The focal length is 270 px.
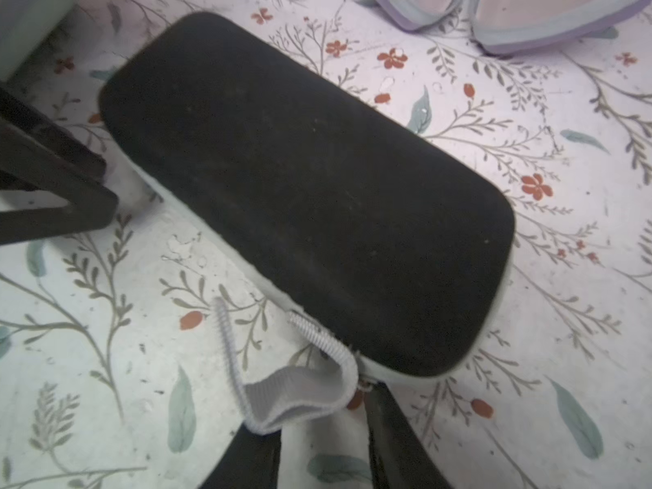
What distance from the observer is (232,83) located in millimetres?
117

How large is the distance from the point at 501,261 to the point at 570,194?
0.249 feet

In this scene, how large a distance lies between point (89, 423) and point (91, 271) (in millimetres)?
63

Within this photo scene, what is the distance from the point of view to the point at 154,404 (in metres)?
0.115

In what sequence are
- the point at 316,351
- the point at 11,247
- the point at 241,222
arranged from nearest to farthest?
1. the point at 241,222
2. the point at 316,351
3. the point at 11,247

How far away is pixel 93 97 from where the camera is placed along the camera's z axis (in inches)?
6.55

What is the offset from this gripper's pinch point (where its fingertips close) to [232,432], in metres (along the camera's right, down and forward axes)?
(-0.038, 0.022, 0.015)

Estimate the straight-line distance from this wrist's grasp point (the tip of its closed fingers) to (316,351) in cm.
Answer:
2.3

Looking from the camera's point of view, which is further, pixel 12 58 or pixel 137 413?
pixel 12 58

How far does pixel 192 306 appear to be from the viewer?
12.6 cm

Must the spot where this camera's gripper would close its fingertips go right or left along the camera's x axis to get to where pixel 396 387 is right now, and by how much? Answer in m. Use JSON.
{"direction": "right", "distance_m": 0.029}

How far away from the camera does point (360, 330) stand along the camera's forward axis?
0.087m

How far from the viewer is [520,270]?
0.411 feet

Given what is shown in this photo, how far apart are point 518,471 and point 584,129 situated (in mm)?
157

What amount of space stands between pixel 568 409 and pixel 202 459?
14.5 centimetres

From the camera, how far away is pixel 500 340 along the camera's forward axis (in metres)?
0.117

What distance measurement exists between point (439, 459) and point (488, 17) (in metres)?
0.222

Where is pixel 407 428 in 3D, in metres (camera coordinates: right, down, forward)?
(0.021, 0.044, 0.072)

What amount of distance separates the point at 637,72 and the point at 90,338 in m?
0.314

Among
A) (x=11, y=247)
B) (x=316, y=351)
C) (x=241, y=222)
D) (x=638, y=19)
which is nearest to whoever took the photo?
(x=241, y=222)

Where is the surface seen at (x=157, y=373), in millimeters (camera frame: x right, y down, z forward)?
(-73, 52, 119)

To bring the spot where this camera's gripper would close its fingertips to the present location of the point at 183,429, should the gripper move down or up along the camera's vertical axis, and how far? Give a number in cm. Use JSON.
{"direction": "down", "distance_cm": 2.1}

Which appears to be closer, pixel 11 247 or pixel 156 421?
pixel 156 421

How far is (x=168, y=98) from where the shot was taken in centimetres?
11.3

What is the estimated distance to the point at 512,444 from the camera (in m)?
0.106

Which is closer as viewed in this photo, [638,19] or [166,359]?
[166,359]

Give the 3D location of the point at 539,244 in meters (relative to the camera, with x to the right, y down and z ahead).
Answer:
(0.100, 0.000, 0.128)
